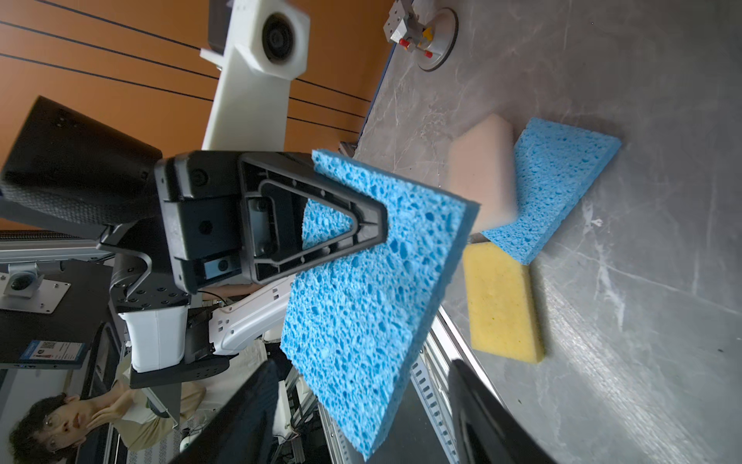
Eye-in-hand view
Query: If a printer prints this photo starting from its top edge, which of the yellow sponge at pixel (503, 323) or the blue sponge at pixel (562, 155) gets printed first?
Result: The blue sponge.
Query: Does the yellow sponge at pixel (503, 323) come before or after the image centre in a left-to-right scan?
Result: After.
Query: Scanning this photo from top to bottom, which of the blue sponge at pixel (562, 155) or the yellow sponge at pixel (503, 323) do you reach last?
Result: The yellow sponge.
